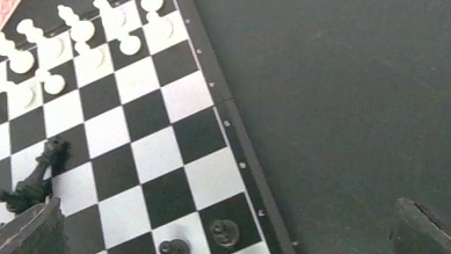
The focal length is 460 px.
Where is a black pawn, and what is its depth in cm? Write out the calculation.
Location: (175, 251)
Opposite edges: (159, 252), (189, 252)
Apparent size = 189 − 159 = 30 px
Actual size ≈ 1.8 cm
Distance from the camera = focal length × actual size / apparent size = 460 × 1.8 / 30 = 27.6 cm
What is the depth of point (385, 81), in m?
0.302
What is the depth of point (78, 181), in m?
0.313
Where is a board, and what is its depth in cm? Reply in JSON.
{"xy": [162, 164], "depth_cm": 30.1}
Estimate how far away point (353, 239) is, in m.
0.259
